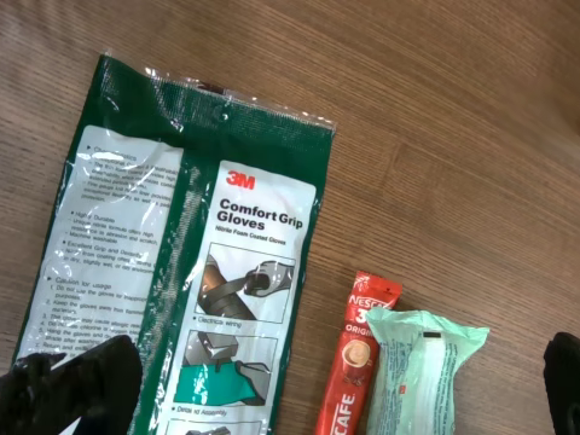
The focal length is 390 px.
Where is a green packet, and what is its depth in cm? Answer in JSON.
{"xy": [190, 195], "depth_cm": 21.2}
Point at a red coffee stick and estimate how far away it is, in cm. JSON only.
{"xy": [375, 290], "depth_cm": 25.2}
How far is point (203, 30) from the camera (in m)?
0.23
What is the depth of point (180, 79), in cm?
22.7
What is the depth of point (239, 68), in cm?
23.9
